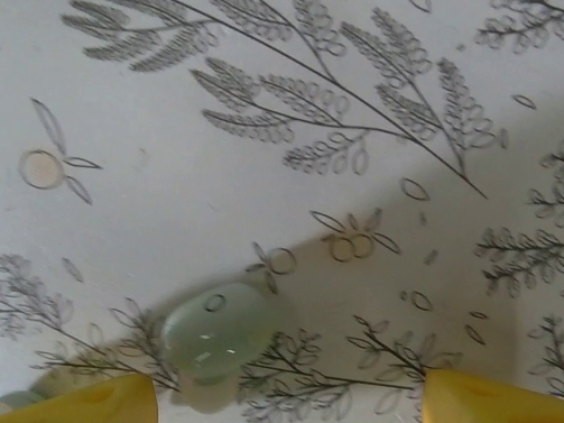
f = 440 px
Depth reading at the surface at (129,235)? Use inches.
4 inches
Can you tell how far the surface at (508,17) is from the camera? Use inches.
3 inches
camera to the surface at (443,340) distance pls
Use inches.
4 inches
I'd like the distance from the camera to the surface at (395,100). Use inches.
3 inches
